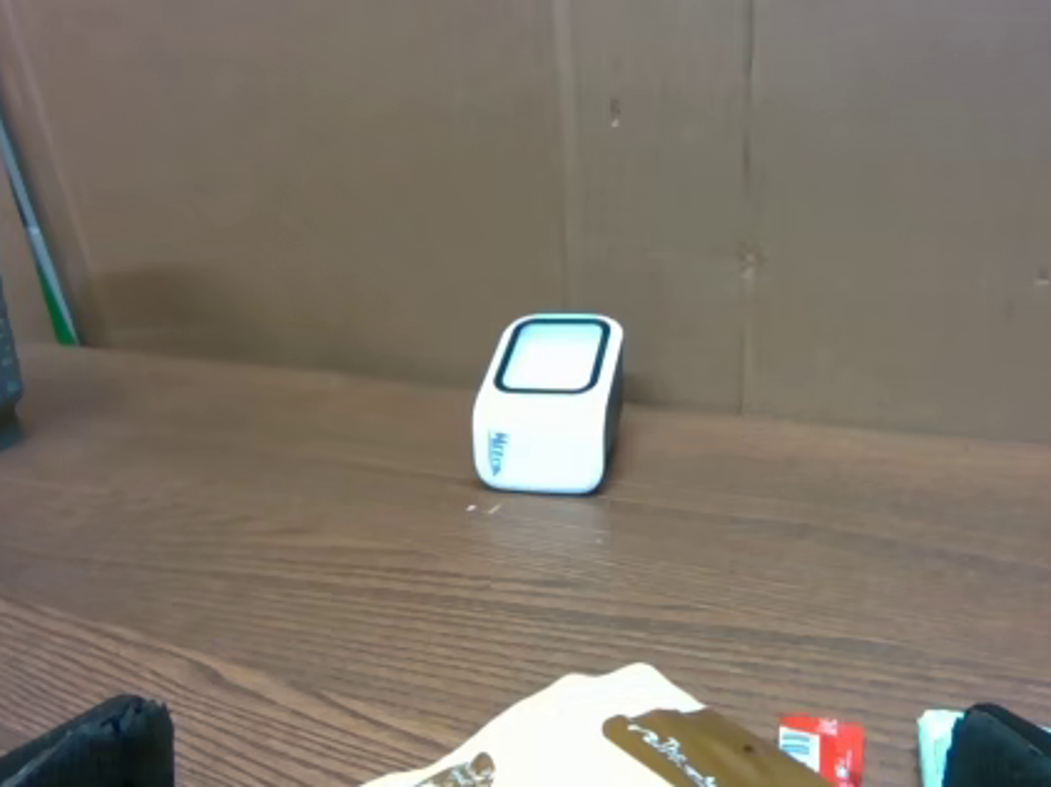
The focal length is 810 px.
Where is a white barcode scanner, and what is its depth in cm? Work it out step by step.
Pixel: (551, 402)
Edge pixels: (474, 404), (618, 404)
Span in the image = 618 - 474 = 144 px
Physical span ≈ 9.6 cm
Depth = focal length * physical span / span in the image = 810 * 9.6 / 144 = 54.0 cm
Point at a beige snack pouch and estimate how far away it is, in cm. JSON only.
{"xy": [631, 785], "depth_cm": 28.5}
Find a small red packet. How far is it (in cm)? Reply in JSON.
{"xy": [825, 745], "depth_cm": 32.4}
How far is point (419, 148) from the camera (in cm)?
68.3
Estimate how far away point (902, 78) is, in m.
0.506
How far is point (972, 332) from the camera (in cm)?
54.8
